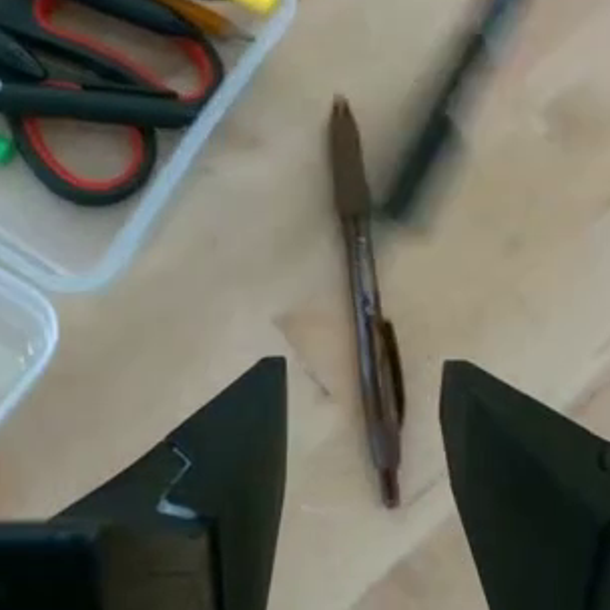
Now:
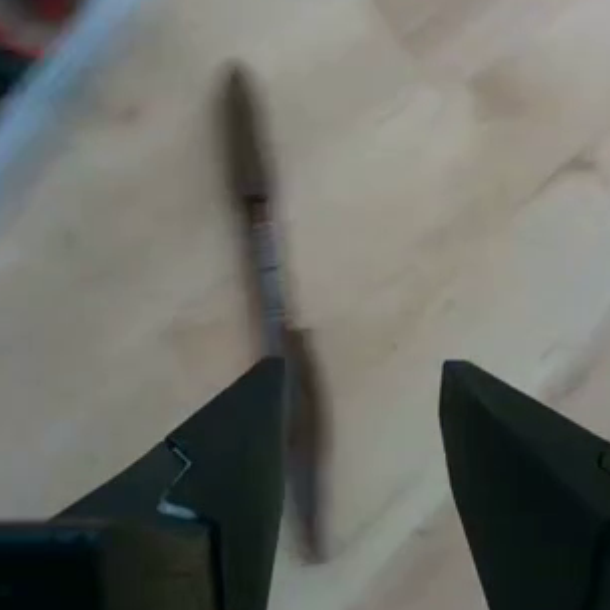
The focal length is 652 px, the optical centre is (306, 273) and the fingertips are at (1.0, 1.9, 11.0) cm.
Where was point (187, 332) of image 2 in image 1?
[299, 322]
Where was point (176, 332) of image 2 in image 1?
[290, 322]
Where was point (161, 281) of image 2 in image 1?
[281, 281]
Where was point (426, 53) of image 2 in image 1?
[505, 83]
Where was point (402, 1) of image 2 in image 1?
[484, 37]
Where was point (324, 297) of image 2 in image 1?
[411, 296]
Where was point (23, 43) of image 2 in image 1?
[178, 87]
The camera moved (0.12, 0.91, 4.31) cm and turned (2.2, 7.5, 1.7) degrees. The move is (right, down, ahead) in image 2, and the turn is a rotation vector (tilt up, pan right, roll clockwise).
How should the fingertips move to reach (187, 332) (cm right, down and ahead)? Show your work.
Match in image 1: (299, 322)
Lens distortion: small
Corrected for the turn = (299, 322) rotated by (-2.2, -7.5, -1.7) degrees = (215, 349)
Parallax in x = 215 − 187 = 28 px
Pixels from centre = 215 − 306 = -91 px
Depth = (focal length × move right − pixels from centre × move ahead) ÷ parallax = (652 × 0.12 − (-91) × 4.31) ÷ 28 = (78.24 − (-392.21)) ÷ 28 = 470.45 ÷ 28 = 16.8 cm
Right of the camera = (x − centre x) × depth ÷ focal length = (187 − 306) × 16.8 ÷ 652 = -3.1 cm
Down from the camera = (y − centre y) × depth ÷ focal length = (332 − 273) × 16.8 ÷ 652 = 1.5 cm
Offset = (right, down, depth) − fingertips = (-3.1, 1.5, 16.8) − (1.0, 1.9, 11.0) = (-4.1, -0.4, 5.8) cm
Would the fingertips close on that exact spot? no
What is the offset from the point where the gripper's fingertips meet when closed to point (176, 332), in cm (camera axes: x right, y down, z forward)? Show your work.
Match in image 1: (290, 322)
Lens distortion: small
Corrected for the turn = (290, 322) rotated by (-2.2, -7.5, -1.7) degrees = (205, 350)
Parallax in x = 205 − 176 = 29 px
Pixels from centre = 205 − 306 = -101 px
Depth = (focal length × move right − pixels from centre × move ahead) ÷ parallax = (652 × 0.12 − (-101) × 4.31) ÷ 29 = (78.24 − (-435.31)) ÷ 29 = 513.55 ÷ 29 = 17.7 cm
Right of the camera = (x − centre x) × depth ÷ focal length = (176 − 306) × 17.7 ÷ 652 = -3.5 cm
Down from the camera = (y − centre y) × depth ÷ focal length = (332 − 273) × 17.7 ÷ 652 = 1.6 cm
Offset = (right, down, depth) − fingertips = (-3.5, 1.6, 17.7) − (1.0, 1.9, 11.0) = (-4.5, -0.3, 6.7) cm
Would the fingertips close on that exact spot? no
